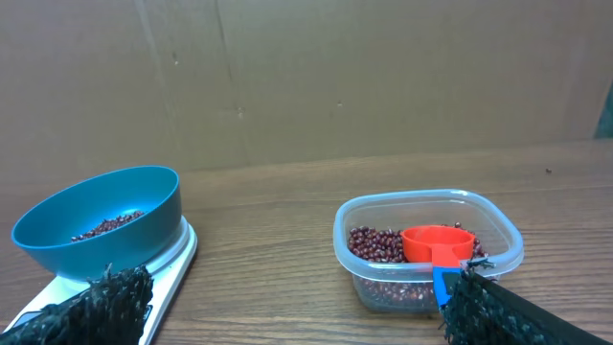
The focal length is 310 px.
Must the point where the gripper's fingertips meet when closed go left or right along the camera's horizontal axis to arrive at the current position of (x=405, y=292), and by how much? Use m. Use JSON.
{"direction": "right", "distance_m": 0.086}

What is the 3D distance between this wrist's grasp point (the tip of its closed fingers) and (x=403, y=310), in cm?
22.9

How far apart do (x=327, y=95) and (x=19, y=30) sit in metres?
0.571

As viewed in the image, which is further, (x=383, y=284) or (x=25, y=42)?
(x=25, y=42)

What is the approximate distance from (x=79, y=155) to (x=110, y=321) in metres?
0.745

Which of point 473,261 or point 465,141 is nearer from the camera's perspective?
point 473,261

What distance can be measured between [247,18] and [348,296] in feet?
1.511

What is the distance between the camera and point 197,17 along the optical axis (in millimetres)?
529

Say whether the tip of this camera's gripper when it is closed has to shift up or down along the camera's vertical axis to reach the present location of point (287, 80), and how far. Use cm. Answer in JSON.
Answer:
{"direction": "up", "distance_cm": 20.0}

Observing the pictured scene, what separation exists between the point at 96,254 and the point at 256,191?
0.281 m

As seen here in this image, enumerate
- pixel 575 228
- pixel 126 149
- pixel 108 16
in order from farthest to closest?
pixel 126 149 → pixel 108 16 → pixel 575 228

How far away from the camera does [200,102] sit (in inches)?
23.43

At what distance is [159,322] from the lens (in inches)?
12.00

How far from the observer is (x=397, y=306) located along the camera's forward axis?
0.911ft

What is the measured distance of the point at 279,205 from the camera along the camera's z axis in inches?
19.48

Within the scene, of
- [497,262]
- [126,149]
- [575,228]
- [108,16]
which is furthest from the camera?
[126,149]

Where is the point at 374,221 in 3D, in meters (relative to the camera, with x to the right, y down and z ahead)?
(0.079, 0.056, 0.346)

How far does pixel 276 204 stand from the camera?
496 mm

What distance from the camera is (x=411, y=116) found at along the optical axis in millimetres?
577

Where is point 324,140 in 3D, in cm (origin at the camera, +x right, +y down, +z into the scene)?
(3.9, -6.0, 61.2)

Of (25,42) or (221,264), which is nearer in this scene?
(221,264)

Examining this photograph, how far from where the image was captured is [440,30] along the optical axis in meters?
0.510

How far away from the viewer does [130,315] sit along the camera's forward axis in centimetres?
8.3

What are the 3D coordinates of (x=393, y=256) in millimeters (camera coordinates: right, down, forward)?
(92, 88, 321)

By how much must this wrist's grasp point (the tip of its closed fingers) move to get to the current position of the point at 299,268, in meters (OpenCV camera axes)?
(-0.005, 0.079, 0.267)

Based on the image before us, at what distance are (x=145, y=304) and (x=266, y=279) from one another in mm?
275

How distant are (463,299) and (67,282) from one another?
402mm
